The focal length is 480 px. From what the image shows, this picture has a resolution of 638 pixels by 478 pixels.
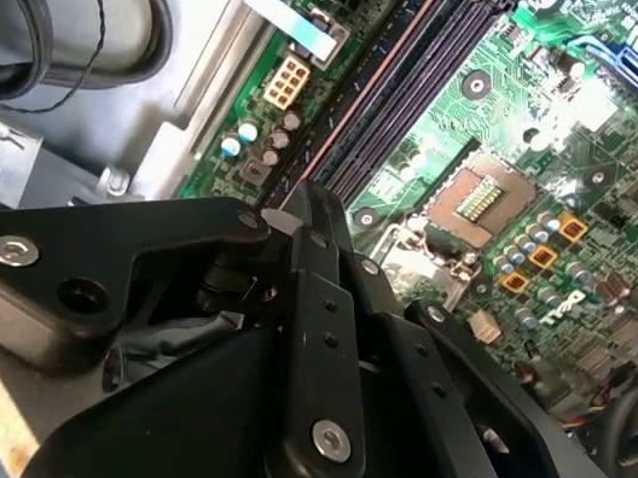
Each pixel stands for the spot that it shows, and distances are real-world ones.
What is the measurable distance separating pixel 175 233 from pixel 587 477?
85 millimetres

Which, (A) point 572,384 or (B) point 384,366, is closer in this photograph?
(B) point 384,366

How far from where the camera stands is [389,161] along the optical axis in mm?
214

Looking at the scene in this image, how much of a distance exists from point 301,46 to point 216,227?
103 mm

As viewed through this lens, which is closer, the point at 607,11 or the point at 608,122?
the point at 607,11

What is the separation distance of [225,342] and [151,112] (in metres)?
0.162

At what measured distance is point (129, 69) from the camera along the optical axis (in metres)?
0.195

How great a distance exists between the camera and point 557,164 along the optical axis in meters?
0.218

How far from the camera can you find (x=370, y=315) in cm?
10.3

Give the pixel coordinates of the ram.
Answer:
(364, 108)

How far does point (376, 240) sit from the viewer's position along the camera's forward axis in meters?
0.232

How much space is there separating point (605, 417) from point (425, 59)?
0.599 ft

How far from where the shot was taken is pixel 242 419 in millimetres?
68

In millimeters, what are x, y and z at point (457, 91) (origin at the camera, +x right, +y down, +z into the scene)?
(57, -61, 198)

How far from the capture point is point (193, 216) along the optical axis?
9.9cm

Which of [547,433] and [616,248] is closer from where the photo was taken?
[547,433]

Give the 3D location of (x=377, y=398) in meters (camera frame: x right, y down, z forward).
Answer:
(0.010, 0.028, 0.084)

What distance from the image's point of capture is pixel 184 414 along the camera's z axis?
0.210ft
